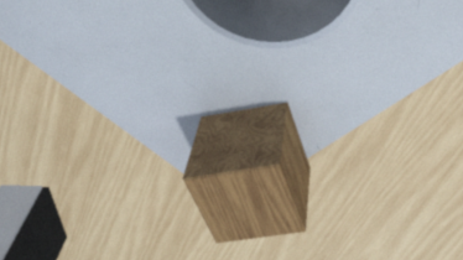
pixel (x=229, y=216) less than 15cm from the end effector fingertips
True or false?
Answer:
False.
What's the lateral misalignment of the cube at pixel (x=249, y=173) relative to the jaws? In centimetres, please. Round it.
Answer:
Left 5cm.
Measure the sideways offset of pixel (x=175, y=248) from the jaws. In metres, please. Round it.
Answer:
Left 0.12m.
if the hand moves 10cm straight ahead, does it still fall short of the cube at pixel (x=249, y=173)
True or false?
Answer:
True.
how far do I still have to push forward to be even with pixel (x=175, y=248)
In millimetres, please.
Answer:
262mm.
